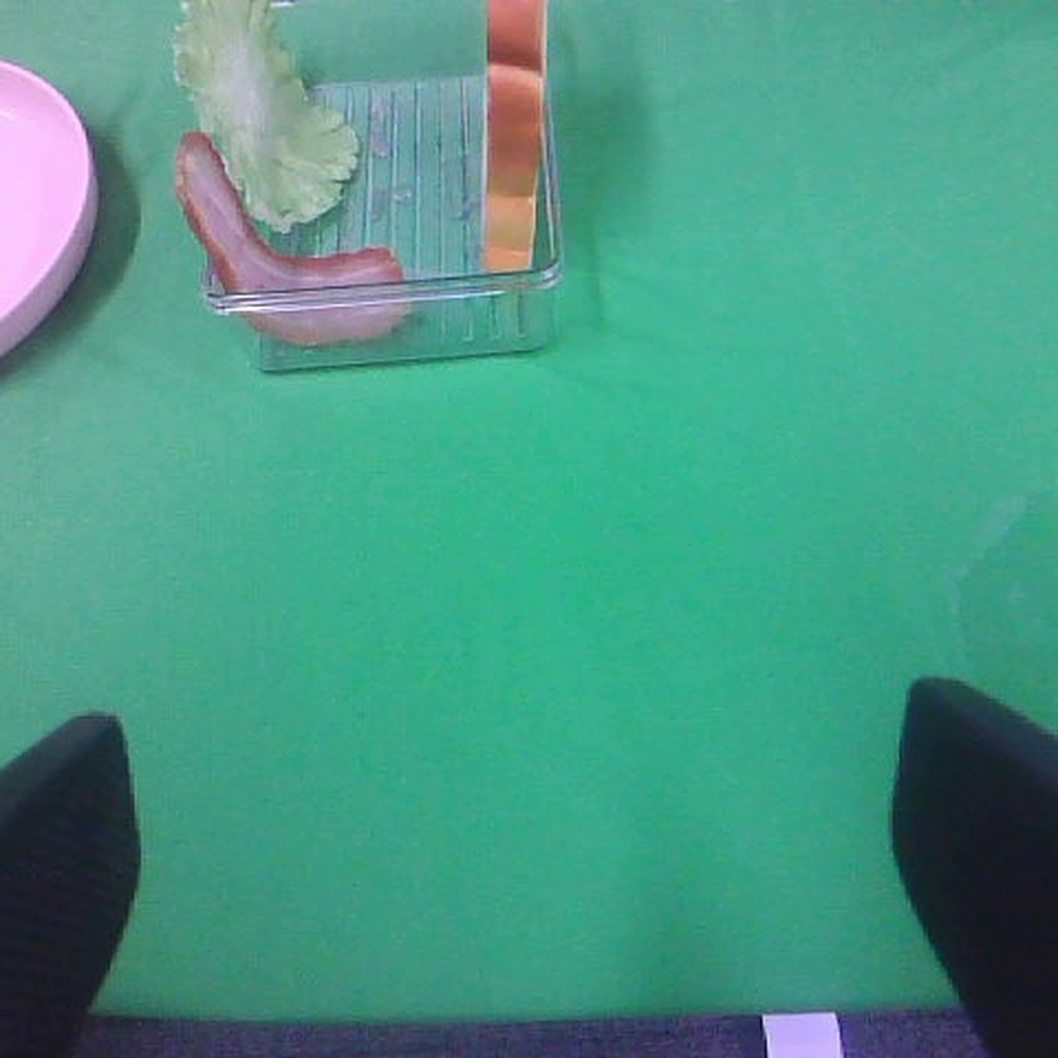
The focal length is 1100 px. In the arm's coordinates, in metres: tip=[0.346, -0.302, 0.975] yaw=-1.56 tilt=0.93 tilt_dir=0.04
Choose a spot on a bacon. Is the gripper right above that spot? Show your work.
Bacon: at (245, 263)
Going straight down, the gripper lands at: (504, 1031)
Offset right in the picture ≈ -0.095 m
Offset up in the picture ≈ 0.261 m
Picture right, in the arm's axes = (cos(yaw), sin(yaw)) = (cos(-1.56), sin(-1.56)) = (0.011, -1.000)
Picture up, in the arm's axes = (-sin(yaw), cos(yaw)) = (1.000, 0.011)
Move = offset right × picture right + offset up × picture up = -0.095 × (0.011, -1.000) + 0.261 × (1.000, 0.011) = (0.260, 0.098) m
New position = tip + move = (0.346, -0.302) + (0.260, 0.098) = (0.606, -0.204) m
Distance to move = √(0.260² + 0.098²) = 0.278 m
Lined up (within 0.02 m)? 0.278 ≥ 0.02, so no
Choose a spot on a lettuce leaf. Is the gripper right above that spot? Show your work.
Lettuce leaf: at (289, 148)
Going straight down, the gripper lands at: (504, 1031)
Offset right in the picture ≈ -0.089 m
Offset up in the picture ≈ 0.349 m
Picture right, in the arm's axes = (cos(yaw), sin(yaw)) = (cos(-1.56), sin(-1.56)) = (0.011, -1.000)
Picture up, in the arm's axes = (-sin(yaw), cos(yaw)) = (1.000, 0.011)
Move = offset right × picture right + offset up × picture up = -0.089 × (0.011, -1.000) + 0.349 × (1.000, 0.011) = (0.348, 0.093) m
New position = tip + move = (0.346, -0.302) + (0.348, 0.093) = (0.694, -0.209) m
Distance to move = √(0.348² + 0.093²) = 0.360 m
Lined up (within 0.02 m)? 0.360 ≥ 0.02, so no
